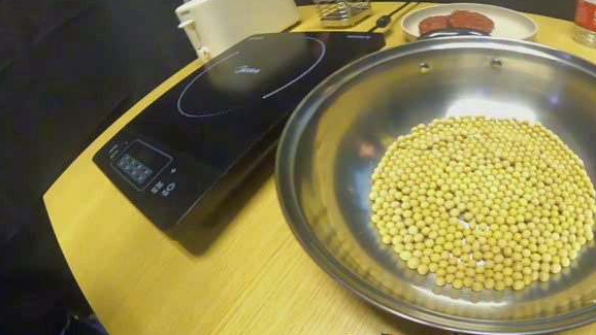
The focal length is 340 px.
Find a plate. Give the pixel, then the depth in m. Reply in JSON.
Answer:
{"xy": [515, 26], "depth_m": 0.404}

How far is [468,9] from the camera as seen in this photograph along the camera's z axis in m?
0.47

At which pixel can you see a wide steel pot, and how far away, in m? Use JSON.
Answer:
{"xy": [329, 167], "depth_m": 0.237}

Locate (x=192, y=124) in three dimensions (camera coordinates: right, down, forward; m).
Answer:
(-0.112, -0.053, 0.333)

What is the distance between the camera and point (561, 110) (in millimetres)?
213

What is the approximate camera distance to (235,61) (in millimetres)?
438

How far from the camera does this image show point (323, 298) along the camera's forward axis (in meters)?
0.21

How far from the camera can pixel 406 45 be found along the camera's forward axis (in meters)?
0.27

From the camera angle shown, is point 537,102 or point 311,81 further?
point 311,81

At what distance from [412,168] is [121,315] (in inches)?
11.79

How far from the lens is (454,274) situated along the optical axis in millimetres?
173

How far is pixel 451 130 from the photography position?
25.8 cm

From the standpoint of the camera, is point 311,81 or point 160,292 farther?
point 311,81

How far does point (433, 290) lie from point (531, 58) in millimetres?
239

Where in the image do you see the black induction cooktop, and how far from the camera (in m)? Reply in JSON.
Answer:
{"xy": [226, 107], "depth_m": 0.337}

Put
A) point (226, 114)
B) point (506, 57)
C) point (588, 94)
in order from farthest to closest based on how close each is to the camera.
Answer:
point (226, 114)
point (506, 57)
point (588, 94)

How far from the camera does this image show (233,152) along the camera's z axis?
27.5 cm

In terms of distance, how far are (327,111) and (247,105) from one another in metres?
0.11

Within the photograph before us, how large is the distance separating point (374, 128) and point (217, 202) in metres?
0.14

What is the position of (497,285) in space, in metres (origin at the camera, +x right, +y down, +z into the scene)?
(0.116, 0.077, 0.157)
